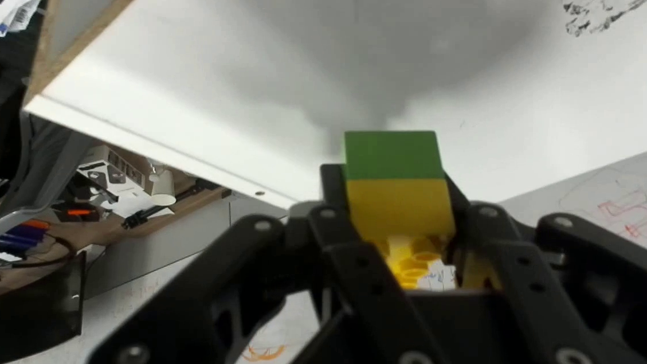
| larger camera distance the spot at [512, 234] or the spot at [394, 93] | The spot at [394, 93]. |
| the spot at [571, 273] depth estimate | 119 mm. |
| the spot at [359, 289] depth value | 86 mm. |
